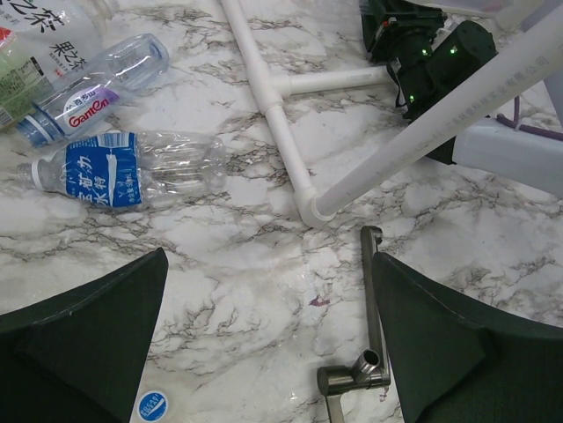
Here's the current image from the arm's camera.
the bottle seen at x=86, y=94 end-to-end length (millimeters) = 185
